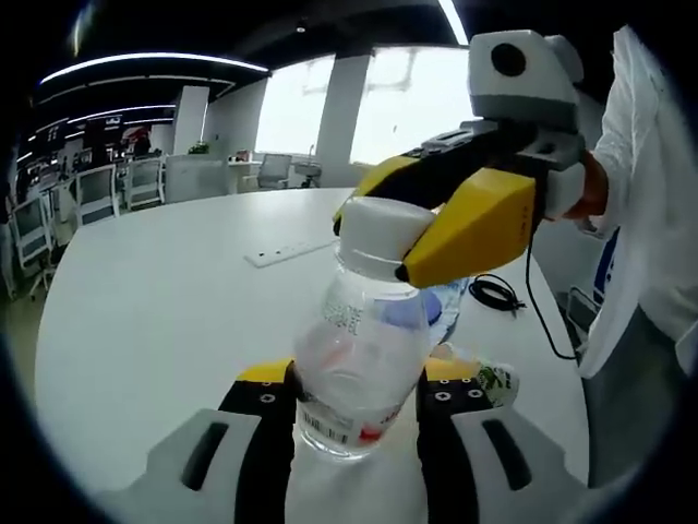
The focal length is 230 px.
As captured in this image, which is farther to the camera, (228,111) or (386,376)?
(228,111)

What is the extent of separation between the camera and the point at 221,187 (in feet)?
4.291

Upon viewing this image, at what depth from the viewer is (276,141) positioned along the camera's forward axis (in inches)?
141.02

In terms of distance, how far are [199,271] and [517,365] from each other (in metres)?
0.506

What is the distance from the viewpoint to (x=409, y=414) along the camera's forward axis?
17.4cm

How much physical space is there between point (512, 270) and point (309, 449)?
705 mm

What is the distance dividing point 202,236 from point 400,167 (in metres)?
0.503

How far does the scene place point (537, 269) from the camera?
662 mm

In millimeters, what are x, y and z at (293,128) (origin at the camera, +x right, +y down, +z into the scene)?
(-1041, -2201, 3308)

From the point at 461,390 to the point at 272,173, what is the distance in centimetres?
327.7

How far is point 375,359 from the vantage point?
7.5cm

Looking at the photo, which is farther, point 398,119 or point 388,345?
point 398,119

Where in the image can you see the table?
(153,284)

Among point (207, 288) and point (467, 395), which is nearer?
point (467, 395)

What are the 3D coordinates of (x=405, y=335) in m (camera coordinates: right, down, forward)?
(0.017, 0.027, 0.076)

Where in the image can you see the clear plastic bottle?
(354,360)

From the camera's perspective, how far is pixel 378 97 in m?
2.451

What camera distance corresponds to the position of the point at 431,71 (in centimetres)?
199.2

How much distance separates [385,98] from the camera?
2.416m
